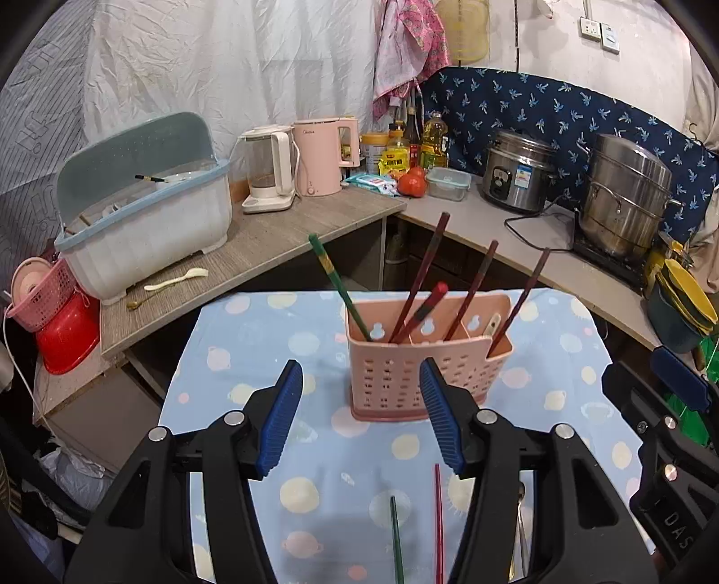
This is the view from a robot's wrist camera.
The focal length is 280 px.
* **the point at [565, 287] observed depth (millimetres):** 494
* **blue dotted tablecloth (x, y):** [252, 360]
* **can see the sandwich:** 0
